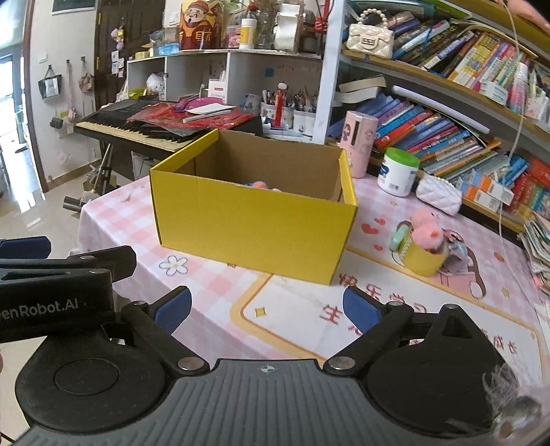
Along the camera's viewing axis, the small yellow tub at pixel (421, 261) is 0.336 m out.
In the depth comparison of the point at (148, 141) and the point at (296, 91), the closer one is the point at (148, 141).
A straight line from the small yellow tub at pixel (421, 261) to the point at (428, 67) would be 0.557 m long.
